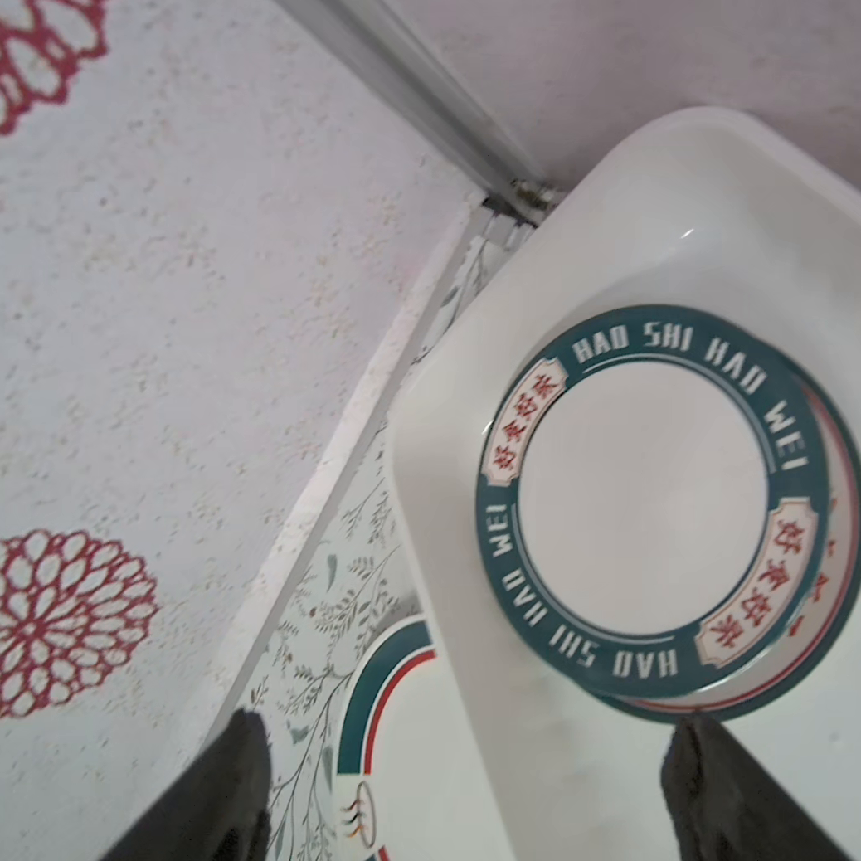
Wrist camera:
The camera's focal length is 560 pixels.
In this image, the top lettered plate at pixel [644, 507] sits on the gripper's right.
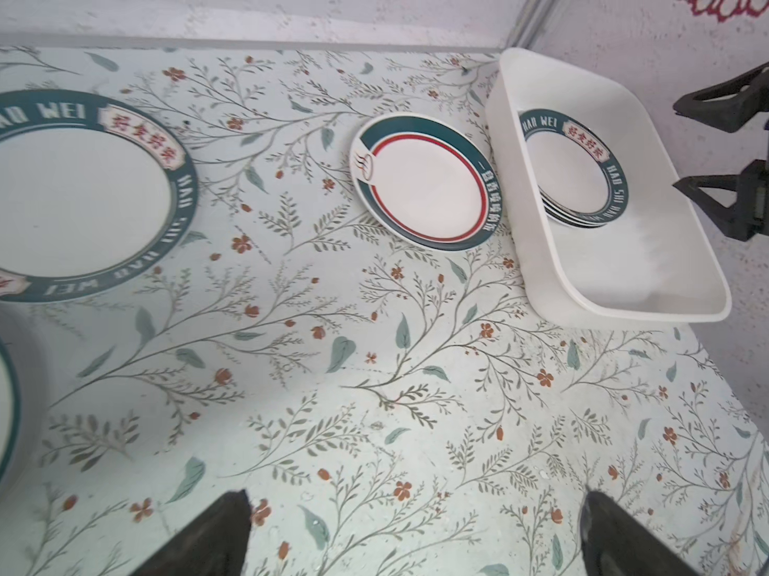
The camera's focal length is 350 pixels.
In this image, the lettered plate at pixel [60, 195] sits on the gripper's left.
